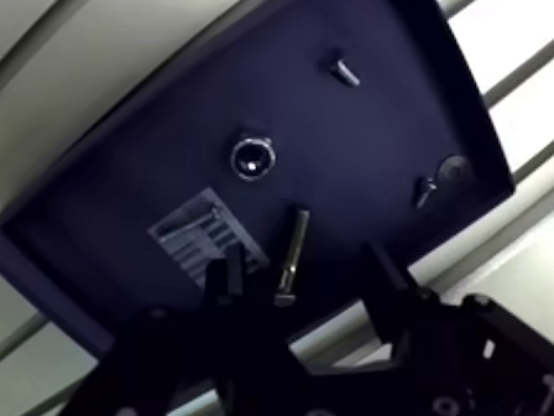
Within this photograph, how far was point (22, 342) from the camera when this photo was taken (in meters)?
0.241

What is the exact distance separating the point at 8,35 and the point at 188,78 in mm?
80

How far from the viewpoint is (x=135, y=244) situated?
0.211m

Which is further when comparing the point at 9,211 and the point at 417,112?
the point at 417,112

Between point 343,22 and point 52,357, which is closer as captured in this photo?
point 343,22

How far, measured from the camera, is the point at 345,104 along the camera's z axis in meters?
0.195

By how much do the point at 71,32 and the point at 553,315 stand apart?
32.0 cm

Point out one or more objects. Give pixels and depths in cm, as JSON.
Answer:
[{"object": "short screw", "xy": [343, 72], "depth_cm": 18.2}, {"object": "white printed label", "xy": [207, 232], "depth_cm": 21.3}, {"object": "long silvery steel bolt", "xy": [291, 255], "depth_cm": 21.5}, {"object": "round shiny nut", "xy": [251, 157], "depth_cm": 19.4}, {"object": "dark rectangular tray", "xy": [134, 190], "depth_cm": 19.9}]

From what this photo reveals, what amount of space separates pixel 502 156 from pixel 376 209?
0.212 ft

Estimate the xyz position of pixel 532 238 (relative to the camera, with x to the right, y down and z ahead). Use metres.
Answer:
(0.145, 0.016, 0.241)

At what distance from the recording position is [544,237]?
0.792ft

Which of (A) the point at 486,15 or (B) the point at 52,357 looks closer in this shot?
(A) the point at 486,15

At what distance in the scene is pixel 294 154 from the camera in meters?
0.202

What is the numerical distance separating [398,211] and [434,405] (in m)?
0.145

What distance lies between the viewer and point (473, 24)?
0.629ft

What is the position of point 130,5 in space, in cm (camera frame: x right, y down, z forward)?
(-5.6, -8.0, 16.9)

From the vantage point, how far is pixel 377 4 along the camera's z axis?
177 mm

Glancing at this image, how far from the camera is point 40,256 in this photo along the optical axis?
197mm
